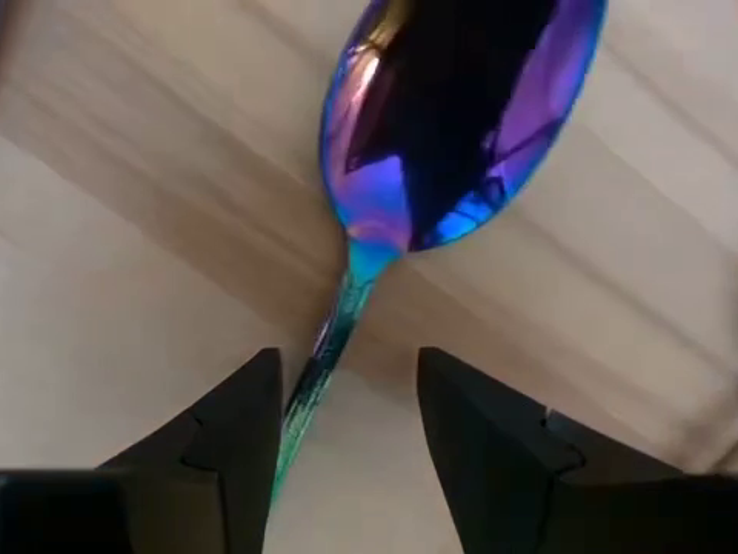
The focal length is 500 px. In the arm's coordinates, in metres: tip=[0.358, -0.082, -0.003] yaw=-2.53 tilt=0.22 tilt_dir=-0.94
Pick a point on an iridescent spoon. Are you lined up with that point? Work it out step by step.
Iridescent spoon: at (462, 70)
Spot straight below the gripper: (357, 364)
Gap right in the picture ≈ 0.016 m
Gap up in the picture ≈ 0.058 m
Picture right, in the arm's axes = (cos(yaw), sin(yaw)) = (cos(-2.53), sin(-2.53)) = (-0.819, -0.574)
Picture up, in the arm's axes = (-sin(yaw), cos(yaw)) = (0.574, -0.819)
Move = gap right × picture right + gap up × picture up = 0.016 × (-0.819, -0.574) + 0.058 × (0.574, -0.819) = (0.020, -0.057) m
Goal = tip + move = (0.358, -0.082) + (0.020, -0.057) = (0.378, -0.139) m
Distance to move = √(0.020² + (-0.057)²) = 0.060 m
Lined up (within 0.02 m)? 0.060 ≥ 0.02, so no
